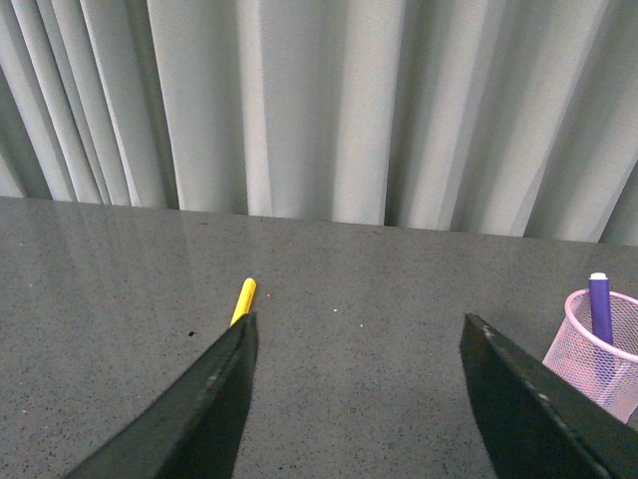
Identify whether the purple pen is left or right of the gripper in the image. Format: JSON
Answer: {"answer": "right"}
Along the approach direction, how far must the gripper still advance to reach the purple pen in cm? Format: JSON
Answer: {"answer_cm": 22.0}
